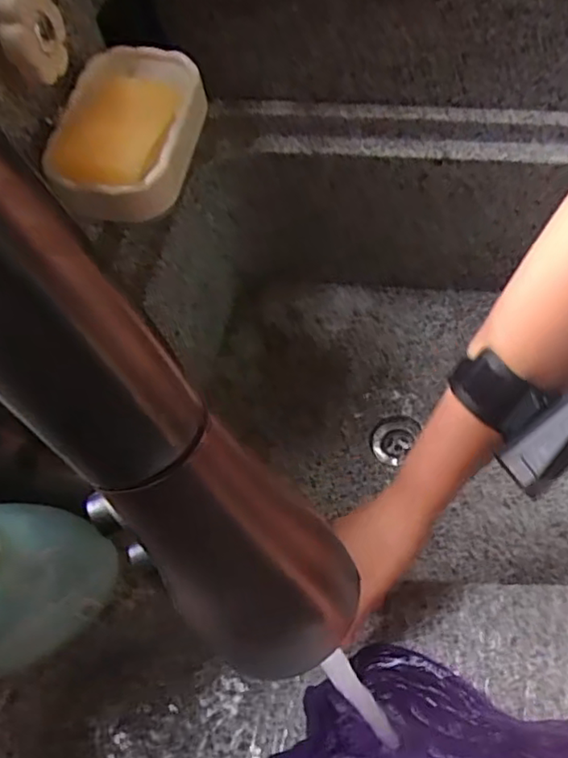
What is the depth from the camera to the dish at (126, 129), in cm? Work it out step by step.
Opposite edges: (124, 46), (124, 223)
Physical size across the view ≈ 12.9 cm
Size in the image = 223 − 46 = 177 px
Focal length ≈ 630 px
Distance = focal length × physical size ÷ size in the image = 630 × 12.9 ÷ 177 = 45.9 cm
